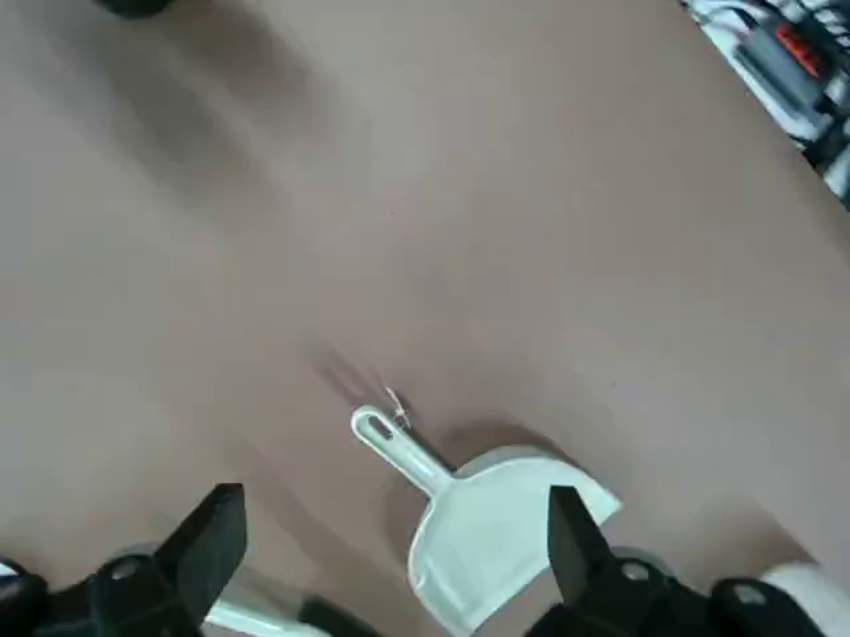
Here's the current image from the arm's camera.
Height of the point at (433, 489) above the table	0.03 metres
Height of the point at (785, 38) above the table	0.02 metres
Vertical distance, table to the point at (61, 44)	0.00 metres
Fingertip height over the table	0.40 metres
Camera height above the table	0.55 metres
